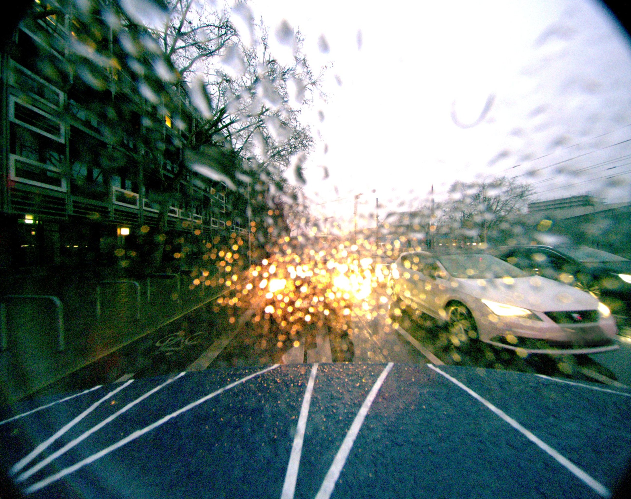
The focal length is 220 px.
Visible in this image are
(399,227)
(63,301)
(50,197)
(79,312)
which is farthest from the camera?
(399,227)

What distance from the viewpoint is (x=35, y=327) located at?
4754mm

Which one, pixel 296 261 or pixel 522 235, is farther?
pixel 522 235

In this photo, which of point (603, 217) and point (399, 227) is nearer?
point (603, 217)

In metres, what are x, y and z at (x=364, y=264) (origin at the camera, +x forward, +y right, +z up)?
(10.41, 2.24, -0.57)

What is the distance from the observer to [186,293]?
8.48 m

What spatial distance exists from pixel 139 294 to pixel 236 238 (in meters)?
32.1

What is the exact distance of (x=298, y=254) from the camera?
5944 millimetres

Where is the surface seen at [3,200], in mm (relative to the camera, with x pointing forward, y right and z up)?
(9060, -12801, 2099)

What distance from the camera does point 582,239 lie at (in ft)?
112

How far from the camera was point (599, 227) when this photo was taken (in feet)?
105

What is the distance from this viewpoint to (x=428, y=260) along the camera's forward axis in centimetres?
471

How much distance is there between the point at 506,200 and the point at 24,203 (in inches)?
3237

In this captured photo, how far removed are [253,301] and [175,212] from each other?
1870cm

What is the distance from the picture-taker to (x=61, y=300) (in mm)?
7130

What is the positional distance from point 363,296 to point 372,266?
149 cm

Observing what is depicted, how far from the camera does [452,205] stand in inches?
2282

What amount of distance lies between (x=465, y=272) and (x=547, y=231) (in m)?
51.5

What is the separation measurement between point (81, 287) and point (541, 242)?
5983 centimetres

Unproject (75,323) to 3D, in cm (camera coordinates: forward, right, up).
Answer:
(504, -549, -162)

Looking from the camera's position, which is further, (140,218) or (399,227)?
(399,227)

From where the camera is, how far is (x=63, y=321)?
5.11m

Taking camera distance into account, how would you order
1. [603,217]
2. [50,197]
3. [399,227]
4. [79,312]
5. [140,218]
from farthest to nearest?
[399,227], [603,217], [140,218], [50,197], [79,312]
